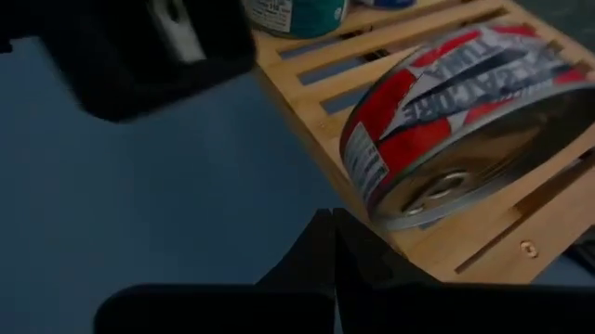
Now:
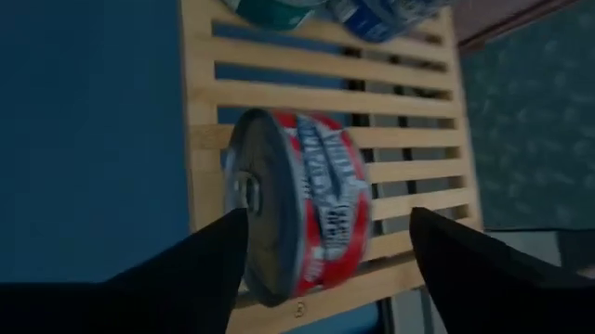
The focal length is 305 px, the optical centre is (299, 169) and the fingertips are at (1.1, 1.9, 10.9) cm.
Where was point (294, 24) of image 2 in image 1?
[338, 18]
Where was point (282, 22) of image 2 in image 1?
[329, 20]
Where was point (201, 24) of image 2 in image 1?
[270, 57]
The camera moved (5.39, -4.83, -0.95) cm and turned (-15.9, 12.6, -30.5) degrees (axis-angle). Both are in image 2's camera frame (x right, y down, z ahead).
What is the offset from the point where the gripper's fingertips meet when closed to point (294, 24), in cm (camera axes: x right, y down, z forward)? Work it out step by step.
In image 1: (338, 18)
Lens distortion: small
With the camera's turn undone = (338, 18) rotated by (15.9, -12.6, 30.5) degrees = (381, -63)
Disparity in x = 381 - 294 = 87 px
Pixels from centre = 381 - 299 = 82 px
Depth = (focal length * move right - pixels from centre * move ahead) / disparity = (305 * 5.39 - 82 * (-0.95)) / 87 = (1643.95 - (-77.9)) / 87 = 1721.85 / 87 = 19.8 cm
Right of the camera = (x - centre x) * depth / focal length = (294 - 299) * 19.8 / 305 = -0.3 cm
Down from the camera = (y - centre y) * depth / focal length = (24 - 169) * 19.8 / 305 = -9.4 cm
Offset = (right, down, depth) - fingertips = (-0.3, -9.4, 19.8) - (1.1, 1.9, 10.9) = (-1.4, -11.3, 8.9) cm
Between the fingers? no
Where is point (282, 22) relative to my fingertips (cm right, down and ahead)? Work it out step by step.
In image 1: (329, 20)
Lens distortion: small
With the camera's turn undone = (329, 20) rotated by (15.9, -12.6, 30.5) degrees = (371, -68)
Disparity in y = -68 - 22 = -90 px
Pixels from centre = -68 - 169 = -237 px
Depth = (focal length * move down - pixels from centre * move ahead) / disparity = (305 * (-4.83) - (-237) * (-0.95)) / (-90) = (-1473.15 - 225.15) / (-90) = -1698.3 / (-90) = 18.9 cm
Right of the camera = (x - centre x) * depth / focal length = (282 - 299) * 18.9 / 305 = -1.1 cm
Down from the camera = (y - centre y) * depth / focal length = (22 - 169) * 18.9 / 305 = -9.1 cm
Offset = (right, down, depth) - fingertips = (-1.1, -9.1, 18.9) - (1.1, 1.9, 10.9) = (-2.2, -11.0, 8.0) cm
Between the fingers? no
